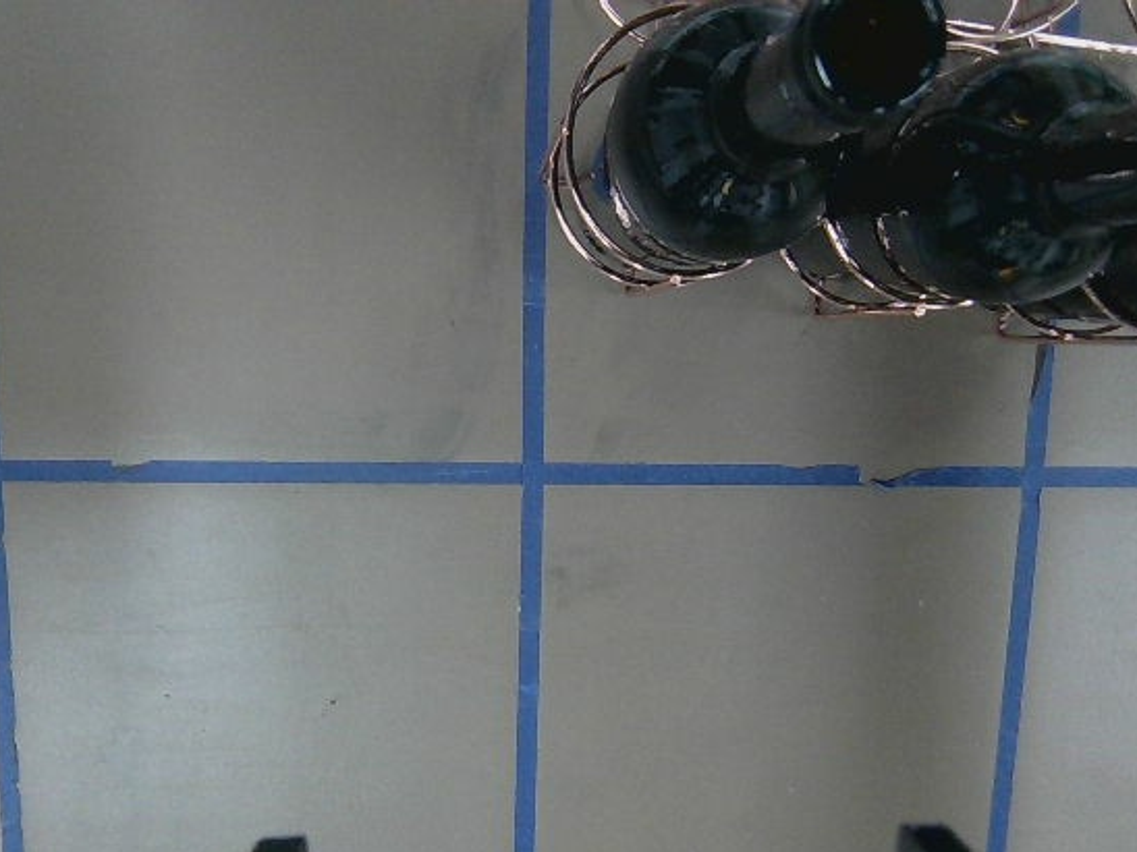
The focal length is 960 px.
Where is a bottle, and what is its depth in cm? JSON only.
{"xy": [1003, 191], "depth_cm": 26.2}
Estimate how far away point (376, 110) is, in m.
0.414
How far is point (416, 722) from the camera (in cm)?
45.5
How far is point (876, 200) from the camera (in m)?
0.297
